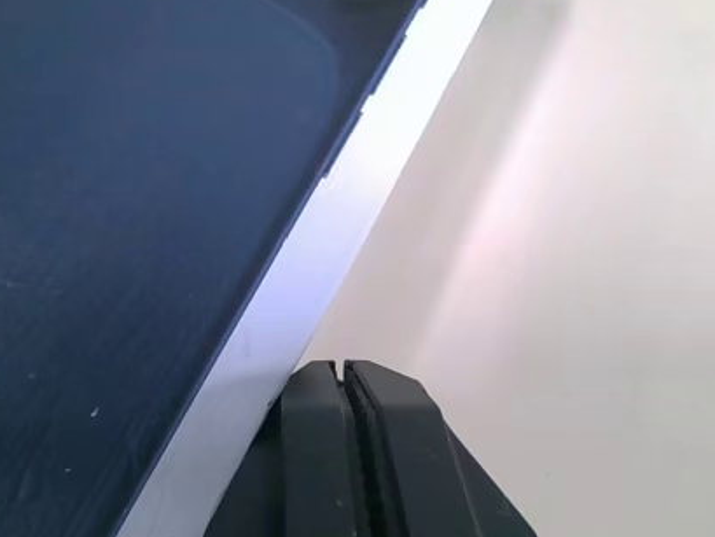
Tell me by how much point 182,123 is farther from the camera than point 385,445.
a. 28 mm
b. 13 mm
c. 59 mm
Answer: a
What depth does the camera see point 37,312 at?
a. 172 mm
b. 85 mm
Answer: b
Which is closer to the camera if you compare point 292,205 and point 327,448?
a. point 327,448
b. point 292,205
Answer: a
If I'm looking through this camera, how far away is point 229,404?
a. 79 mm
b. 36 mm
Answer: a
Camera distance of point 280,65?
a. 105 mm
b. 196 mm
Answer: a
